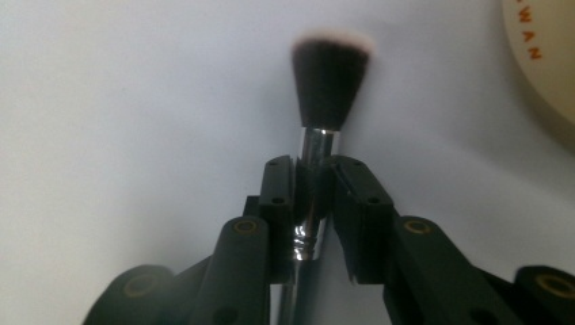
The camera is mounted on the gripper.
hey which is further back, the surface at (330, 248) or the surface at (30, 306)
The surface at (30, 306).
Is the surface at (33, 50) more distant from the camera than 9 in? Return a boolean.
False
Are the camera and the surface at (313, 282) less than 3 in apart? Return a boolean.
False
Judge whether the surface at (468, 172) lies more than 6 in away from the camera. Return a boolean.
False
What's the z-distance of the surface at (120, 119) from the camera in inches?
Around 4.8 in.
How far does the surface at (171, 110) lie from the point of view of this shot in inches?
Around 4.6 in.
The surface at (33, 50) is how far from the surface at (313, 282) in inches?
Around 5.9 in.
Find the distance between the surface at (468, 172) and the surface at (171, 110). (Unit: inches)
Around 4.4 in.
